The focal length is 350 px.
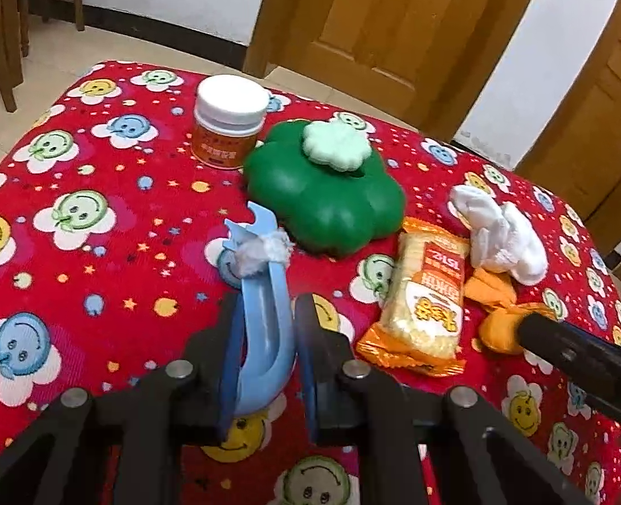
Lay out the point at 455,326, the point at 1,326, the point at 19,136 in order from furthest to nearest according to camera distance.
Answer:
1. the point at 19,136
2. the point at 455,326
3. the point at 1,326

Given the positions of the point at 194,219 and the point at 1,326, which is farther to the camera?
the point at 194,219

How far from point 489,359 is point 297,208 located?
13.6 cm

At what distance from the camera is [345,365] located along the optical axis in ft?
0.27

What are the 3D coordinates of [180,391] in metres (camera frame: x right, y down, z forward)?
(-0.028, 0.032, 0.070)

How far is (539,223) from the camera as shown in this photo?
296mm

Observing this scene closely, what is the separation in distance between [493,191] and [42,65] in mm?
1660

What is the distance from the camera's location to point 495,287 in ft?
0.63

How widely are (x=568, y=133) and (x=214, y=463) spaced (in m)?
2.01

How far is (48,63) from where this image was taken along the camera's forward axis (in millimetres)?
1032

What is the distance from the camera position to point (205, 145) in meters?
0.18

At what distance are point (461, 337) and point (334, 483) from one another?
103 mm

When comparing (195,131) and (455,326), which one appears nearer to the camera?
(455,326)

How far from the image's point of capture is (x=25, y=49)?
0.99 metres

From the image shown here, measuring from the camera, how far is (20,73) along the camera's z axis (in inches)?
34.52

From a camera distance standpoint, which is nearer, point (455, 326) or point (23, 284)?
point (23, 284)

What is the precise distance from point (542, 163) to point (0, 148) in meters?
2.38

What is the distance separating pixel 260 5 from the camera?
3.791 feet

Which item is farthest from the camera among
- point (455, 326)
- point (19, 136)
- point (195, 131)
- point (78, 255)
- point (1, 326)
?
point (19, 136)

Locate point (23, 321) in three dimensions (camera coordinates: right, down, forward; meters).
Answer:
(-0.111, 0.031, 0.102)

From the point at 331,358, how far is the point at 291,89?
154.1cm

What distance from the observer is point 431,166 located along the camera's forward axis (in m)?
0.27

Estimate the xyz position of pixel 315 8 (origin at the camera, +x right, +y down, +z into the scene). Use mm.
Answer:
(51, -1085, 1298)
